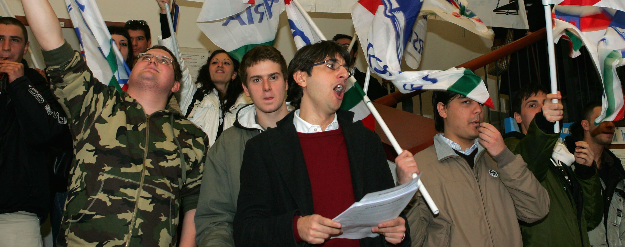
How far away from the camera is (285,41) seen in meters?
5.80

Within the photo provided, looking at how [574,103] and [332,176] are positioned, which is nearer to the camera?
[332,176]

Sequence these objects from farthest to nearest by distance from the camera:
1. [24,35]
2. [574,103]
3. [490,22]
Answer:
[490,22] > [574,103] > [24,35]

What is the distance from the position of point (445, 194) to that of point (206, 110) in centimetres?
181

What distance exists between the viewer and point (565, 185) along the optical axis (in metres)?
2.81

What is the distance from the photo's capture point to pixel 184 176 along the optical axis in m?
2.25

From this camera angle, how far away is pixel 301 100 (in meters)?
2.18

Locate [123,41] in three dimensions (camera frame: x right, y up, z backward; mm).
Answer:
(-1384, 602, -3457)

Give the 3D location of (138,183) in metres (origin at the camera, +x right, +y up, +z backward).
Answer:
(-0.76, -0.26, -2.07)

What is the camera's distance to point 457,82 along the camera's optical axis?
2.52m

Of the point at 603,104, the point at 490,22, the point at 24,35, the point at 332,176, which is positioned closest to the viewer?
the point at 332,176

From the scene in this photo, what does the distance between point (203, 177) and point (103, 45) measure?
123 cm

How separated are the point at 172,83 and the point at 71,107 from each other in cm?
54

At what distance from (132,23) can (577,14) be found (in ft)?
10.8

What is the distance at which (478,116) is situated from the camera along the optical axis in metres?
2.67

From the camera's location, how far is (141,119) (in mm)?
2246

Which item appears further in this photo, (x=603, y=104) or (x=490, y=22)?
(x=490, y=22)

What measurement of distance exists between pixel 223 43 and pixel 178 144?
3.91 feet

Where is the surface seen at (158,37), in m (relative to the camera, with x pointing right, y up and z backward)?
(-1.09, 0.61, -3.35)

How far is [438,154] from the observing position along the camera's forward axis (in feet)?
8.27

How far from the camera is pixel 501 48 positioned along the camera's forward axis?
389cm

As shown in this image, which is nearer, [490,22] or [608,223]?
[608,223]

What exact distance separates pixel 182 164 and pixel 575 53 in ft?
7.62
